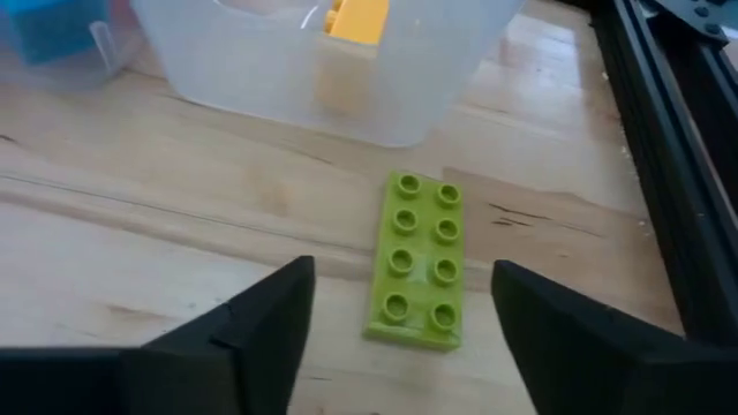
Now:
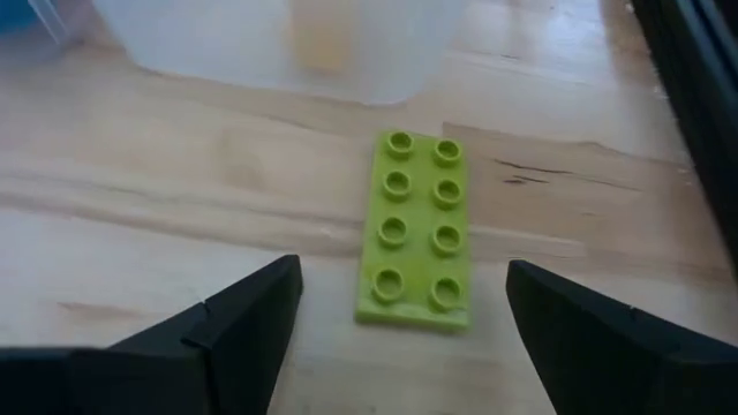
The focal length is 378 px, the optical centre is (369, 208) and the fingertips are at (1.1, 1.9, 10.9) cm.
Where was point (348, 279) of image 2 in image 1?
[360, 300]
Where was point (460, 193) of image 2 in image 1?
[458, 231]
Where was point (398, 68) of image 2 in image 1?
[409, 118]
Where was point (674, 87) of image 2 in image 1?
[637, 149]
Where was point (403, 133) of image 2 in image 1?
[411, 176]
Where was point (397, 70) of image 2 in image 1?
[408, 120]
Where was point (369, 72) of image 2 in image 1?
[384, 118]
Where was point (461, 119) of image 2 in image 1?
[460, 165]
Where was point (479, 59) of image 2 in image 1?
[475, 111]
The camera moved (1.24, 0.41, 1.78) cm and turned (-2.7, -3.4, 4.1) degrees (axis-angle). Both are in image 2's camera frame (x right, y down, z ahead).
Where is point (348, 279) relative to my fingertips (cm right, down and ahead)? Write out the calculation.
Same point in image 1: (360, 300)
Lens distortion: small
With the camera's turn undone = (360, 300) rotated by (2.7, 3.4, -4.1) degrees = (388, 281)
Disparity in x = 388 - 348 = 40 px
Pixels from centre = 388 - 369 = 19 px
Depth = (focal length * move right - pixels from centre * move ahead) / disparity = (378 * 1.24 - 19 * 1.78) / 40 = (468.72 - 33.82) / 40 = 434.9 / 40 = 10.9 cm
Right of the camera = (x - centre x) * depth / focal length = (348 - 369) * 10.9 / 378 = -0.6 cm
Down from the camera = (y - centre y) * depth / focal length = (279 - 208) * 10.9 / 378 = 2.0 cm
From the fingertips = (right, down, depth) - fingertips = (-0.6, 2.0, 10.9) - (1.1, 1.9, 10.9) = (-1.7, 0.1, 0.0) cm
Is that point where the fingertips would close? yes
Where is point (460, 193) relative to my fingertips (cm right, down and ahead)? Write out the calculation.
Same point in image 1: (458, 231)
Lens distortion: small
With the camera's turn undone = (458, 231) rotated by (2.7, 3.4, -4.1) degrees = (483, 206)
Disparity in x = 483 - 460 = 23 px
Pixels from centre = 483 - 369 = 114 px
Depth = (focal length * move right - pixels from centre * move ahead) / disparity = (378 * 1.24 - 114 * 1.78) / 23 = (468.72 - 202.92) / 23 = 265.8 / 23 = 11.6 cm
Right of the camera = (x - centre x) * depth / focal length = (460 - 369) * 11.6 / 378 = 2.8 cm
Down from the camera = (y - centre y) * depth / focal length = (193 - 208) * 11.6 / 378 = -0.5 cm
From the fingertips = (right, down, depth) - fingertips = (2.8, -0.5, 11.6) - (1.1, 1.9, 10.9) = (1.7, -2.4, 0.7) cm
Is that point where the fingertips would close? no
